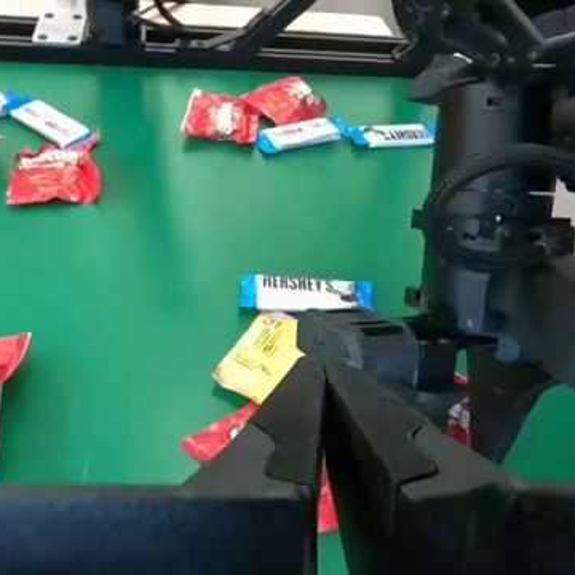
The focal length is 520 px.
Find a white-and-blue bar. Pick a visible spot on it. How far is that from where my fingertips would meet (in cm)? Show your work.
Where the fingertips would meet: at (326, 382), depth ≈ 11.0 cm
White-and-blue bar: at (307, 291), depth ≈ 36.9 cm
Forward = object depth - fingertip depth = 36.9 - 11.0 = 25.9 cm
Right of the fingertips ≈ 1.1 cm
Down from the fingertips ≈ -2.0 cm
Distance = √(forward² + right² + down²) = √(25.9² + 1.1² + (-2.0)²) = 26.0 cm
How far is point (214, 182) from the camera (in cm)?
45.1
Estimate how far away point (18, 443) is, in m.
0.283
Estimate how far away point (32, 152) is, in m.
0.431
